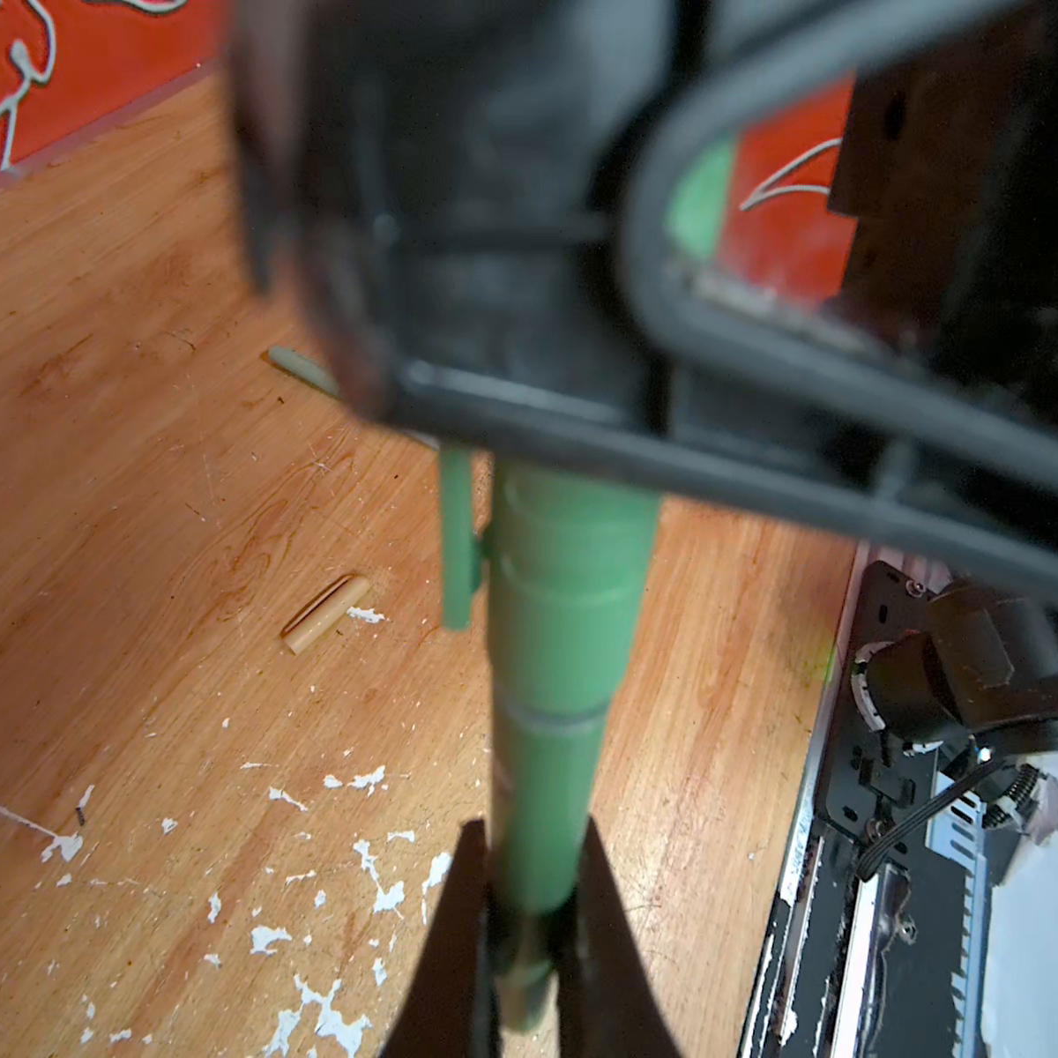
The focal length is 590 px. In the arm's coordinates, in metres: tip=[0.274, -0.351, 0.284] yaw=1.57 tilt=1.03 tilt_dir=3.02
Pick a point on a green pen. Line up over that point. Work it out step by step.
Green pen: at (550, 788)
Where the gripper would land: (513, 846)
Error right in the image ≈ -0.004 m
Error up in the image ≈ 0.003 m
Image right, in the arm's axes = (cos(yaw), sin(yaw)) = (cos(1.57), sin(1.57)) = (0.001, 1.000)
Image up, in the arm's axes = (-sin(yaw), cos(yaw)) = (-1.000, 0.001)
Move = error right × image right + error up × image up = -0.004 × (0.001, 1.000) + 0.003 × (-1.000, 0.001) = (-0.003, -0.004) m
Goal = tip + move = (0.274, -0.351) + (-0.003, -0.004) = (0.271, -0.355) m
Length of the move = √((-0.003)² + (-0.004)²) = 0.005 m
Lined up to begin with (within 0.02 m)? 0.005 < 0.02, so yes
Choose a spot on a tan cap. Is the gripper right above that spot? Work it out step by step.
Tan cap: at (326, 614)
Where the gripper would land: (513, 846)
Error right in the image ≈ -0.064 m
Error up in the image ≈ 0.131 m
Image right, in the arm's axes = (cos(yaw), sin(yaw)) = (cos(1.57), sin(1.57)) = (0.001, 1.000)
Image up, in the arm's axes = (-sin(yaw), cos(yaw)) = (-1.000, 0.001)
Move = error right × image right + error up × image up = -0.064 × (0.001, 1.000) + 0.131 × (-1.000, 0.001) = (-0.131, -0.064) m
Goal = tip + move = (0.274, -0.351) + (-0.131, -0.064) = (0.143, -0.415) m
Length of the move = √((-0.131)² + (-0.064)²) = 0.146 m
Lined up (within 0.02 m)? 0.146 ≥ 0.02, so no
